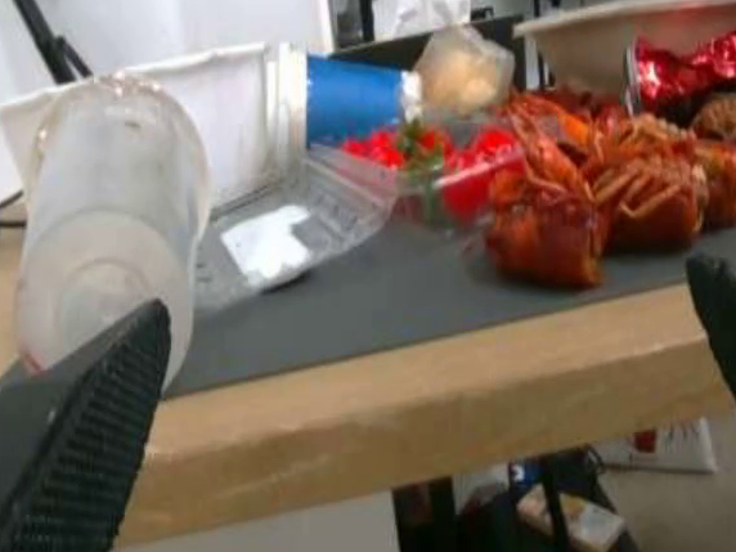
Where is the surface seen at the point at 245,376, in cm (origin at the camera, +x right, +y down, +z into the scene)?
(-4.3, 2.7, 22.4)

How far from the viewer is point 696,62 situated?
0.382 meters

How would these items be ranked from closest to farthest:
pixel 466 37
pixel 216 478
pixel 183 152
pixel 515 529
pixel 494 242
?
1. pixel 216 478
2. pixel 494 242
3. pixel 183 152
4. pixel 466 37
5. pixel 515 529

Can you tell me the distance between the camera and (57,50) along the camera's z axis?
26.42 inches

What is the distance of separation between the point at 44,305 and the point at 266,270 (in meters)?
0.123

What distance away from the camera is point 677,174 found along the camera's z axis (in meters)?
0.238

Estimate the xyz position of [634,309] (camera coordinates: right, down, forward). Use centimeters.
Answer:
(9.1, 0.8, 21.1)

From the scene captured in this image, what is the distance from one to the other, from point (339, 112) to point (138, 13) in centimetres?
42.6

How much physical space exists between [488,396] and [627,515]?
4.270ft

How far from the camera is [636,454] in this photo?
1436 mm

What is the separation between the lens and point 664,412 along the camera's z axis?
7.62 inches

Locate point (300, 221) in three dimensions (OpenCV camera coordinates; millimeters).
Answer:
(-39, -24, 368)

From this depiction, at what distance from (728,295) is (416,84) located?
0.404m

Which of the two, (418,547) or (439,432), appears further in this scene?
(418,547)

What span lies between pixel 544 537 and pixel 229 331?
108.3cm

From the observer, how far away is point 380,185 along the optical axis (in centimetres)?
31.9

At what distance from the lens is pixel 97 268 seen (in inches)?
8.00

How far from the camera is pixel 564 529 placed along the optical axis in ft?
3.701

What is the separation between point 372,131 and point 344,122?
0.075 ft

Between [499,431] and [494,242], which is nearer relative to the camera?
[499,431]

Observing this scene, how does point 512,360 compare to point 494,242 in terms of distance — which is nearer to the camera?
point 512,360

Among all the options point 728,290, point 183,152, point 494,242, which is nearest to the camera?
point 728,290

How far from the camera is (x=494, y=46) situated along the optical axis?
0.515 meters
